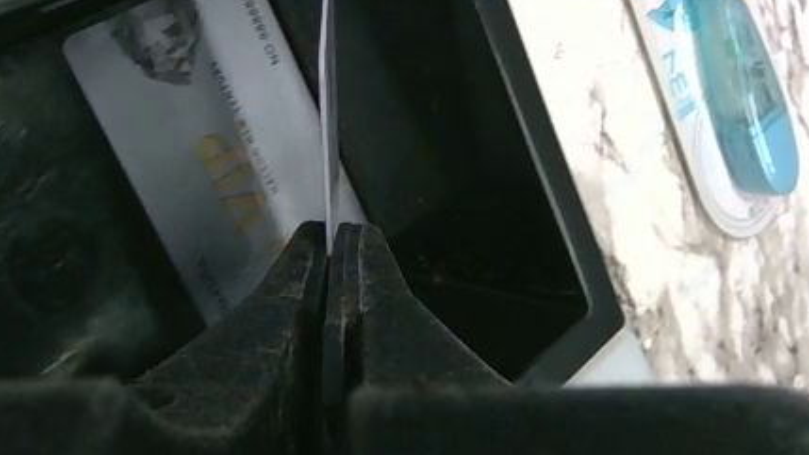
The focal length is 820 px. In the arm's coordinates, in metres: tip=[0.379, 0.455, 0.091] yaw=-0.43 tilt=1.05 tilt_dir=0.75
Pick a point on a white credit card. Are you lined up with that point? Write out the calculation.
White credit card: pixel (183, 65)
Spot straight below the gripper: (194, 221)
Gap right in the image ≈ -0.004 m
Gap up in the image ≈ 0.039 m
Image right, in the arm's axes = (cos(yaw), sin(yaw)) = (cos(-0.43), sin(-0.43)) = (0.909, -0.417)
Image up, in the arm's axes = (-sin(yaw), cos(yaw)) = (0.417, 0.909)
Move = gap right × image right + gap up × image up = -0.004 × (0.909, -0.417) + 0.039 × (0.417, 0.909) = (0.013, 0.037) m
Target = tip + move = (0.379, 0.455) + (0.013, 0.037) = (0.392, 0.492) m
Distance to move = √(0.013² + 0.037²) = 0.039 m
Lined up (within 0.02 m)? 0.039 ≥ 0.02, so no
